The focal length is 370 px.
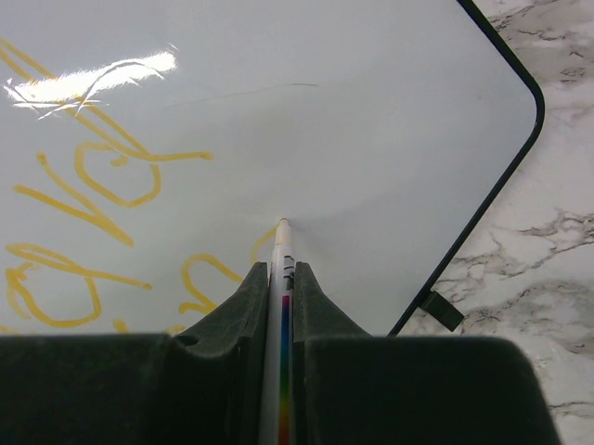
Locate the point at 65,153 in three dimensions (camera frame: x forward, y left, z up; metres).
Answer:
(0.151, 0.098, 0.030)

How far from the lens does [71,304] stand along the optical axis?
0.166m

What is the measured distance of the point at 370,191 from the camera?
0.197 m

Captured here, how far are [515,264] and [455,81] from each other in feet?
0.413

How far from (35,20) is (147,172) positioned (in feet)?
0.224

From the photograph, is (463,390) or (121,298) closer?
(463,390)

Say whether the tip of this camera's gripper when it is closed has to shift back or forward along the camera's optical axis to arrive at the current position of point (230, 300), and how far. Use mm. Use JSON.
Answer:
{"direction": "back", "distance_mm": 44}

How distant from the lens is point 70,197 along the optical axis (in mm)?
155

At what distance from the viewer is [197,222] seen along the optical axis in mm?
173

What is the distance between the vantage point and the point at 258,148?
0.567 ft

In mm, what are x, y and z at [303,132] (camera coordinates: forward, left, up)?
(178, -2, 45)

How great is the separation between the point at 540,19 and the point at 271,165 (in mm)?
227

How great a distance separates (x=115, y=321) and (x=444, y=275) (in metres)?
0.200

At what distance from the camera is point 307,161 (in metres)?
0.182

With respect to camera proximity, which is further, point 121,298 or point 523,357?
point 121,298

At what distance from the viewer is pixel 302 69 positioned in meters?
0.171

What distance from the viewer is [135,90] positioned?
6.01 inches

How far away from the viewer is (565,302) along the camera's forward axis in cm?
22.8

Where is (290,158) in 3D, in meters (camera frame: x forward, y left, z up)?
(0.179, 0.005, 0.033)

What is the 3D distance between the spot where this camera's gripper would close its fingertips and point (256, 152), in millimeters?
61

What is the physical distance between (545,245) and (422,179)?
10.3 cm

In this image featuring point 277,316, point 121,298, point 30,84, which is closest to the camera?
point 277,316

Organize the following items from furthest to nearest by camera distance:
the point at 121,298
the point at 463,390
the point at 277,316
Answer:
the point at 121,298
the point at 277,316
the point at 463,390

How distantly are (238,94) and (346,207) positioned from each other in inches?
3.09

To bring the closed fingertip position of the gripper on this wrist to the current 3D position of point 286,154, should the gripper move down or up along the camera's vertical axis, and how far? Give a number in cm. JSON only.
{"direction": "up", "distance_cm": 5.4}

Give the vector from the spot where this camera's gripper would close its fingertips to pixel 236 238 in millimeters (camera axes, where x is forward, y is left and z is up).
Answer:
(32, 25, 13)

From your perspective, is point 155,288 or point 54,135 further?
point 155,288
